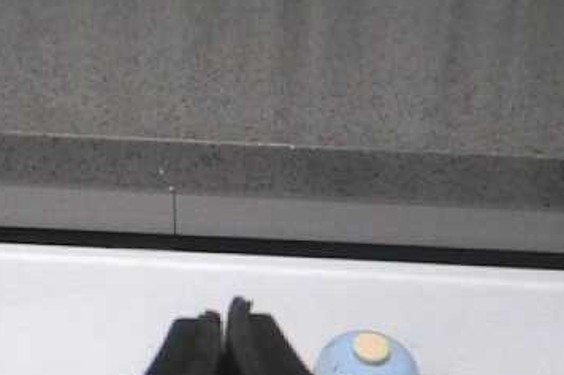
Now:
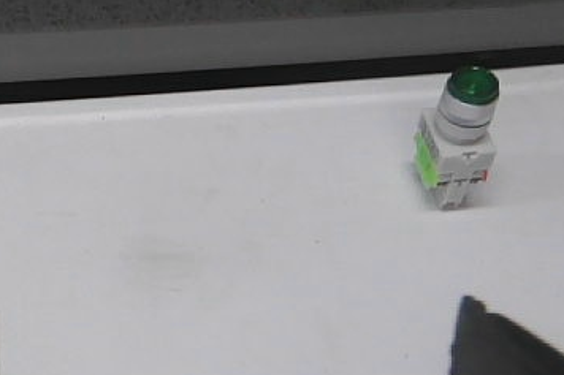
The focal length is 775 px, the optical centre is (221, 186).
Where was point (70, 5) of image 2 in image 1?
[308, 178]
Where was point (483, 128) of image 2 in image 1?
out of view
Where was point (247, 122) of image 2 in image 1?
[447, 295]
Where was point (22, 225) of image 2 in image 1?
hidden
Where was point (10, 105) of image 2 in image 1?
[241, 257]
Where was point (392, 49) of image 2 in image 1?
out of view
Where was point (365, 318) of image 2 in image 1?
out of view
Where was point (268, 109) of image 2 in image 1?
[467, 287]
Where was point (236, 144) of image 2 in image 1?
[437, 311]
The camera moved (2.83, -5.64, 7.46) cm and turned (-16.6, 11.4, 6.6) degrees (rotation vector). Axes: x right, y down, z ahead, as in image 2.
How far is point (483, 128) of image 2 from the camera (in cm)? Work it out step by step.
In image 1: out of view, so can't triangulate
Depth by eye ≈ 39.5 cm
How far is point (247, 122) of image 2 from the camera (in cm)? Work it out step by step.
In image 1: (447, 295)
Lens distortion: small
With the camera's turn undone = (447, 295) rotated by (16.6, -11.4, -6.6) degrees = (285, 52)
Disparity in y = 52 − 122 = -70 px
Pixels from centre = 52 − 186 = -134 px
Depth = (focal length × move down − pixels from centre × move ahead) / disparity = (775 × (-5.64) − (-134) × 7.46) / (-70) = (-4371 − (-999.64)) / (-70) = -3371.36 / (-70) = 48.2 cm
